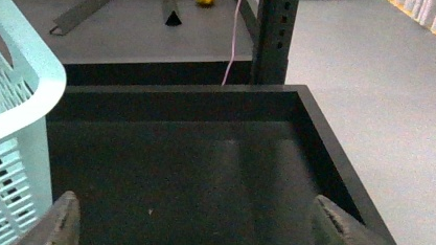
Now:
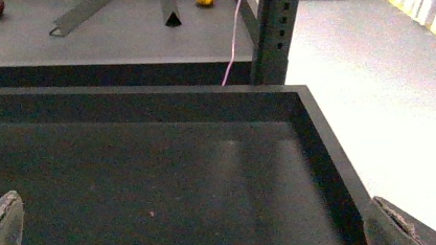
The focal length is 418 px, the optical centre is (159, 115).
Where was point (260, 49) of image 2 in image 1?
[260, 49]
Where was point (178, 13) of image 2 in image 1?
[178, 12]
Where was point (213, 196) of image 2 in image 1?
[213, 195]
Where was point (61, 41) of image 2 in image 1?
[61, 40]
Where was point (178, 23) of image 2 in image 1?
[178, 22]
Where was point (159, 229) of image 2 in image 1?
[159, 228]
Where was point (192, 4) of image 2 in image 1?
[193, 4]
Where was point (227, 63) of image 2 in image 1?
[227, 62]
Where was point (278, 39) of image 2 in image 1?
[278, 39]
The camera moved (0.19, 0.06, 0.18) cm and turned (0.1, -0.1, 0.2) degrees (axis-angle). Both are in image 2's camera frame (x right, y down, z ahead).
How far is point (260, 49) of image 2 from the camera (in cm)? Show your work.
In image 1: (260, 49)
Lens distortion: small
With the camera's turn undone = (260, 49) rotated by (-0.1, 0.1, -0.2) degrees = (261, 49)
Disparity in x = 261 - 260 = 1 px, too small to triangulate
Depth ≈ 80.1 cm
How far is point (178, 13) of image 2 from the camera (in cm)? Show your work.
In image 1: (178, 12)
Lens distortion: small
With the camera's turn undone = (178, 12) rotated by (-0.1, 0.1, -0.2) degrees = (178, 13)
Disparity in x = 178 - 178 = 0 px, too small to triangulate
Depth ≈ 127.2 cm
